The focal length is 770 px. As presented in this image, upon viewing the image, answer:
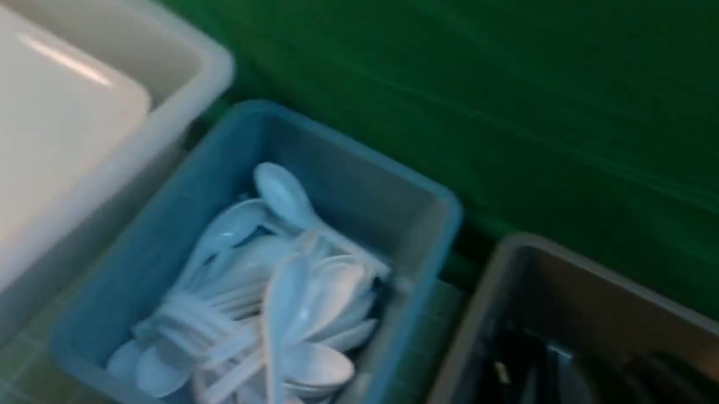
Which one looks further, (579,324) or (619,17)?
(579,324)

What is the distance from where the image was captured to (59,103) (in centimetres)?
68.6

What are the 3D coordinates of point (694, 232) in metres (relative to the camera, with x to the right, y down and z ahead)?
(0.259, 0.024, 0.608)

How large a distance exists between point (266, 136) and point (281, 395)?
0.801 ft

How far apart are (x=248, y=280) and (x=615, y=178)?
0.31 meters

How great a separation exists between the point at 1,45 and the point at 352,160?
345 mm

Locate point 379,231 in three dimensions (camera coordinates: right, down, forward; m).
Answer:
(0.019, 0.027, 0.722)

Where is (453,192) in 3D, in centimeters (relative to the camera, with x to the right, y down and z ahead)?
(8.2, -0.8, 67.9)

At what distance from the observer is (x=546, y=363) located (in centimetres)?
70.0

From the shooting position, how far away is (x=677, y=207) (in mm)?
600

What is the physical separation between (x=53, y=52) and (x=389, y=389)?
434mm

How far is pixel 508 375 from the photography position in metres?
0.68

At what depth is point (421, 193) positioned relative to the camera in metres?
0.68

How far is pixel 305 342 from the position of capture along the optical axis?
2.048 feet

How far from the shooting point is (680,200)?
0.59m

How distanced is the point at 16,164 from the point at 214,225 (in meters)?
0.17

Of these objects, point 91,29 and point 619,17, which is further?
point 91,29

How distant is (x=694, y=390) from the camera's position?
0.10m

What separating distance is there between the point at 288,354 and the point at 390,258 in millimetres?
157

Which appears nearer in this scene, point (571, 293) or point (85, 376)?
point (85, 376)

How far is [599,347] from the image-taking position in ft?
2.32
